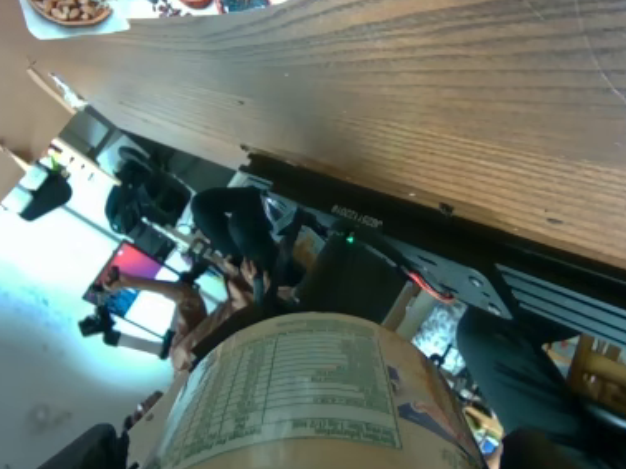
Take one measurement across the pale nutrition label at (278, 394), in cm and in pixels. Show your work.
Actual span ≈ 3.5 cm
Opposite edges: (183, 409), (388, 379)
Apparent span = √((388 − 183)² + (409 − 379)²) = 207 px
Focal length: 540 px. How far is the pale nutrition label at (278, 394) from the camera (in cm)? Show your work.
Distance from the camera = focal length × actual span ÷ apparent span = 540 × 3.5 ÷ 207 = 9.1 cm
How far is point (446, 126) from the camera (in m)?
0.24
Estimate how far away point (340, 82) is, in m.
0.26
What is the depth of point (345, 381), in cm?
8.7
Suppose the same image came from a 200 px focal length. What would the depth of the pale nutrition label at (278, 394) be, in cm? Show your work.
Distance from the camera = focal length × actual span ÷ apparent span = 200 × 3.5 ÷ 207 = 3.4 cm
